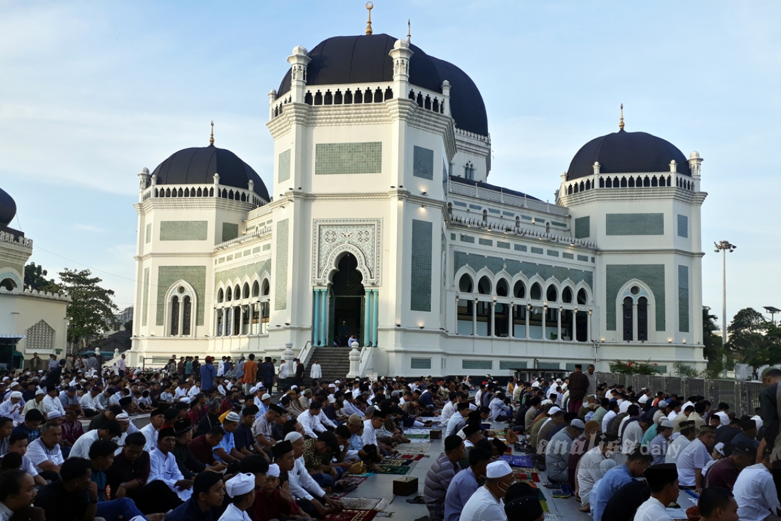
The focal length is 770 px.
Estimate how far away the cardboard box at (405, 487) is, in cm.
1018.8
